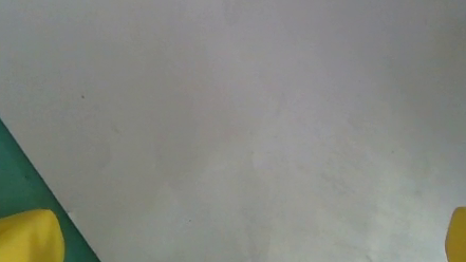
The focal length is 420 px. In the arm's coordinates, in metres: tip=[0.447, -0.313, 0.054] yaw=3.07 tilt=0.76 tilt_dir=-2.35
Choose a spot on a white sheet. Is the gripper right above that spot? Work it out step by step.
White sheet: at (257, 76)
Where the gripper would land: (201, 208)
Error right in the picture ≈ 0.018 m
Error up in the picture ≈ 0.038 m
Picture right, in the arm's axes = (cos(yaw), sin(yaw)) = (cos(3.07), sin(3.07)) = (-0.997, 0.072)
Picture up, in the arm's axes = (-sin(yaw), cos(yaw)) = (-0.072, -0.997)
Move = error right × picture right + error up × picture up = 0.018 × (-0.997, 0.072) + 0.038 × (-0.072, -0.997) = (-0.021, -0.037) m
Goal = tip + move = (0.447, -0.313) + (-0.021, -0.037) = (0.426, -0.350) m
Length of the move = √((-0.021)² + (-0.037)²) = 0.043 m
Lined up (within 0.02 m)? 0.043 ≥ 0.02, so no
